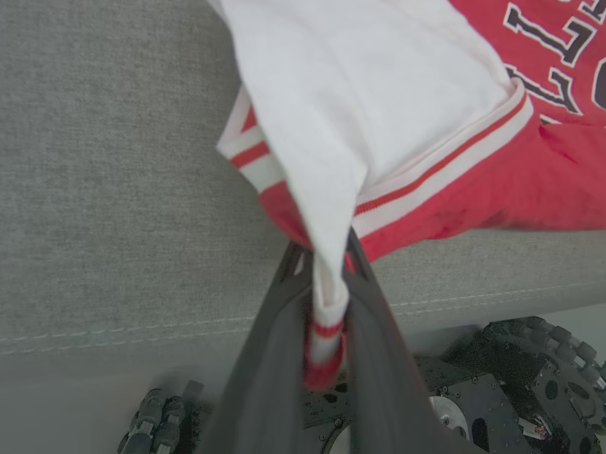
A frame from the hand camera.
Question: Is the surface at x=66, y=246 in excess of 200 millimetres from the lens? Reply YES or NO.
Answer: NO

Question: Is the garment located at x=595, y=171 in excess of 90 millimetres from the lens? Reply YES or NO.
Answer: YES

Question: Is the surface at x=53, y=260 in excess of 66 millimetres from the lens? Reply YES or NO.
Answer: YES

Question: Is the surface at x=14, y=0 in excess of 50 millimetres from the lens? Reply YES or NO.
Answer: YES

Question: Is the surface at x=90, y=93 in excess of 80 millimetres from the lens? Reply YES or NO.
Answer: YES

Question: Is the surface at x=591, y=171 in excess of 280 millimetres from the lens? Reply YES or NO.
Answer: NO

